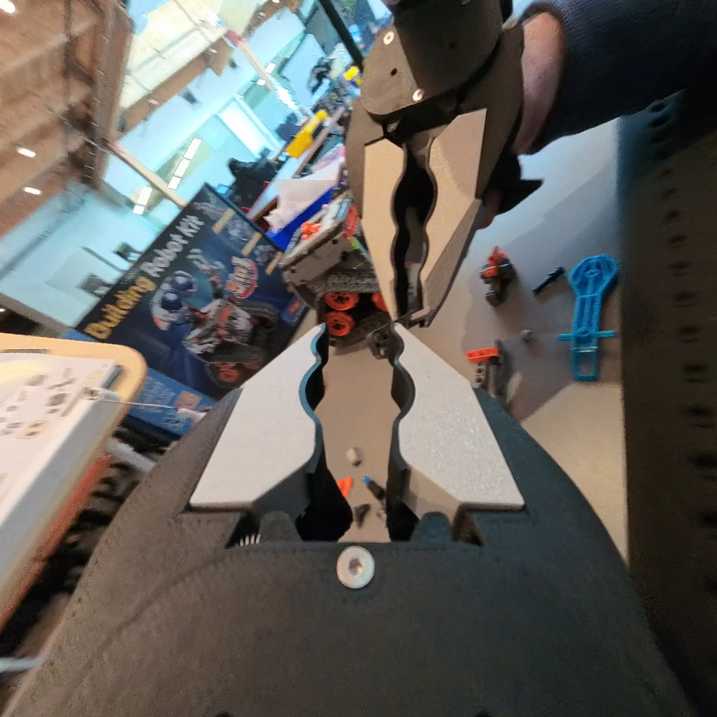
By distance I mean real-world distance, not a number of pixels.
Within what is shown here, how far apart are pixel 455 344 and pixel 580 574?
0.737 feet

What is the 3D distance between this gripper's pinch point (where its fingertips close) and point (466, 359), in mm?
133

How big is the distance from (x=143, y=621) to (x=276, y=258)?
0.494m

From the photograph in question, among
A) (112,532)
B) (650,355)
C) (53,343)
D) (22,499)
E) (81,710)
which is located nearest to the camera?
(81,710)

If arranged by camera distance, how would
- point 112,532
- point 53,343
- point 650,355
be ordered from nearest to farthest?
point 112,532 → point 650,355 → point 53,343

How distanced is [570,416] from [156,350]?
1.425ft

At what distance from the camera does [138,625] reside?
0.043 metres

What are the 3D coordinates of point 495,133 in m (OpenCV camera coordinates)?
(0.062, -0.101, 0.135)

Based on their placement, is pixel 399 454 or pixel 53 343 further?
pixel 53 343

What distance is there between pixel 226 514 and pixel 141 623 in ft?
0.064

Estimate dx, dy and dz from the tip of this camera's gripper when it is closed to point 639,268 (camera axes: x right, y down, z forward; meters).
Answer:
(0.169, -0.039, 0.029)

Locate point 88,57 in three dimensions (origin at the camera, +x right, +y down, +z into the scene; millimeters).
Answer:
(-3594, -4001, 4001)

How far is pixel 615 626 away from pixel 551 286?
23.9cm

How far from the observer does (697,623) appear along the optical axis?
10.2cm

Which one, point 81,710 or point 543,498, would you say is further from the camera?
point 543,498

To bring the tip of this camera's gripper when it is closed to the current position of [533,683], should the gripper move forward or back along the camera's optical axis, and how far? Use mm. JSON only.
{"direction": "back", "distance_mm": 113}

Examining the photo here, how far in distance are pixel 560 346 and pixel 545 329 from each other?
0.018 metres

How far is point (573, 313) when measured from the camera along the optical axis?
0.211m

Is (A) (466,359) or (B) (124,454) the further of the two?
(B) (124,454)

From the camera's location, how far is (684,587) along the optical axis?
0.108 meters

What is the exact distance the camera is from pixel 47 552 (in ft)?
3.953

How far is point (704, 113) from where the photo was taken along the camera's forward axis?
20.7 cm

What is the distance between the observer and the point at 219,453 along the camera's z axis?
73mm

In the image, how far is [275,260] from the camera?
483mm

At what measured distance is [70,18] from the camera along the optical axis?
3253mm

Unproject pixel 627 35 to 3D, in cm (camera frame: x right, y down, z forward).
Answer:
(15.2, -18.3, 17.0)

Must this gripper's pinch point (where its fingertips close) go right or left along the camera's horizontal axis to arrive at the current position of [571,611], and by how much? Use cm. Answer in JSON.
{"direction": "right", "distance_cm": 3.1}
